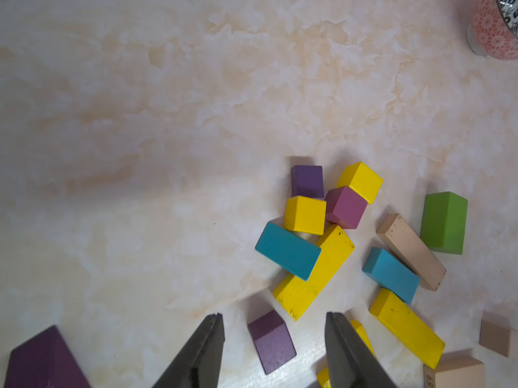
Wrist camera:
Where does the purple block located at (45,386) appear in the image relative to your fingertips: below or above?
Below.

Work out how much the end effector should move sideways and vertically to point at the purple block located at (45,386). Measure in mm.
left by 141 and down by 75

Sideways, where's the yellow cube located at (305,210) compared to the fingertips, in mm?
right by 30

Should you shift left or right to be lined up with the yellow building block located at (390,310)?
right

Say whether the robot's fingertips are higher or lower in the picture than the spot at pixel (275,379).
Higher.

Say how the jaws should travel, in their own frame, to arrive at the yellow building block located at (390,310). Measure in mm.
right by 122, down by 117 and forward by 102

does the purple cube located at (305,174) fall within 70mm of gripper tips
No.

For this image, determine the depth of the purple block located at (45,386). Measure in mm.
144

